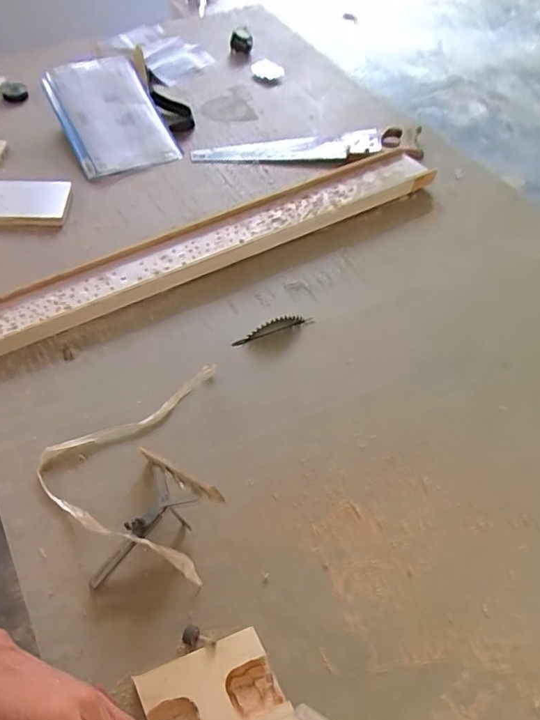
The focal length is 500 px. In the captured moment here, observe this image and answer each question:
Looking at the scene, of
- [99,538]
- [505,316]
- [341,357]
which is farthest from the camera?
[505,316]

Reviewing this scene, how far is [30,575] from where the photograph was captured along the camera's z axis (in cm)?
54.5

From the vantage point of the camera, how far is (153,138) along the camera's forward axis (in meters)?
1.23

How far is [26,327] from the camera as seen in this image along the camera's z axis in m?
0.82

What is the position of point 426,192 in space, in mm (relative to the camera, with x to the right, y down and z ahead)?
(297, -313, 1186)

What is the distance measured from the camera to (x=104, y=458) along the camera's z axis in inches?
26.98

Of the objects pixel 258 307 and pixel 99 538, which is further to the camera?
pixel 258 307

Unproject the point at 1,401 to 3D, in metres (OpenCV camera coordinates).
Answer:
(-0.424, 0.064, 0.728)

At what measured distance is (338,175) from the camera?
116.4 cm

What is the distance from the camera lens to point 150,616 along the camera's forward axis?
540 millimetres

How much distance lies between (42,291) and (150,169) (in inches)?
17.44

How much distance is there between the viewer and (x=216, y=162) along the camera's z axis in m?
1.22

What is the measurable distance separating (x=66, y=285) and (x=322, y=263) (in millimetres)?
468

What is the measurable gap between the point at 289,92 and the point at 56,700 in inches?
58.29

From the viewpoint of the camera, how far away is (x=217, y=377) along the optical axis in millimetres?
816

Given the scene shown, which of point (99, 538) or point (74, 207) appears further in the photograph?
point (74, 207)

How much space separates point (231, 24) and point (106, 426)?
1.35m

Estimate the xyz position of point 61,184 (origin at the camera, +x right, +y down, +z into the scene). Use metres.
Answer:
(-0.450, -0.360, 1.099)

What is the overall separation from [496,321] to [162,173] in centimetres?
74.2

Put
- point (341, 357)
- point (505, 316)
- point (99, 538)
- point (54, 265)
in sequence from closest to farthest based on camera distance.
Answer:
point (99, 538), point (341, 357), point (505, 316), point (54, 265)

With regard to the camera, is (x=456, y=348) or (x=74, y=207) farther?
(x=74, y=207)

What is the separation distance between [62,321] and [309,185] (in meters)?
0.58

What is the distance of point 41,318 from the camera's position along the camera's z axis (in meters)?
0.84
